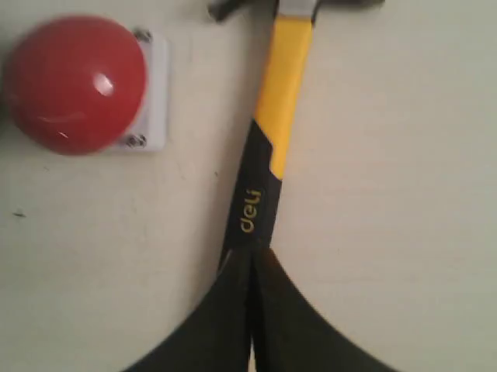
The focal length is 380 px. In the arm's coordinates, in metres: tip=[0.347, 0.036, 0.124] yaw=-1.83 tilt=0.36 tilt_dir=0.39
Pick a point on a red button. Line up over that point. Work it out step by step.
Red button: at (75, 84)
Going straight down, the gripper lands at: (292, 206)
Error right in the picture ~ -0.124 m
Error up in the picture ~ 0.075 m
Picture right, in the arm's axes = (cos(yaw), sin(yaw)) = (cos(-1.83), sin(-1.83)) = (-0.256, -0.967)
Picture up, in the arm's axes = (-sin(yaw), cos(yaw)) = (0.967, -0.256)
Move = error right * picture right + error up * picture up = -0.124 * (-0.256, -0.967) + 0.075 * (0.967, -0.256) = (0.104, 0.101) m
Target = tip + move = (0.347, 0.036) + (0.104, 0.101) = (0.451, 0.137) m
Length of the move = sqrt(0.104**2 + 0.101**2) = 0.145 m
Lined up before moving (within 0.02 m)? 0.145 >= 0.02, so no
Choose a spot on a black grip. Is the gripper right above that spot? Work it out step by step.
Black grip: at (253, 210)
Going straight down, the gripper lands at: (292, 206)
Error right in the picture ~ -0.023 m
Error up in the picture ~ 0.000 m
Picture right, in the arm's axes = (cos(yaw), sin(yaw)) = (cos(-1.83), sin(-1.83)) = (-0.256, -0.967)
Picture up, in the arm's axes = (-sin(yaw), cos(yaw)) = (0.967, -0.256)
Move = error right * picture right + error up * picture up = -0.023 * (-0.256, -0.967) + 0.000 * (0.967, -0.256) = (0.006, 0.022) m
Target = tip + move = (0.347, 0.036) + (0.006, 0.022) = (0.353, 0.058) m
Length of the move = sqrt(0.006**2 + 0.022**2) = 0.023 m
Lined up (within 0.02 m)? 0.023 >= 0.02, so no
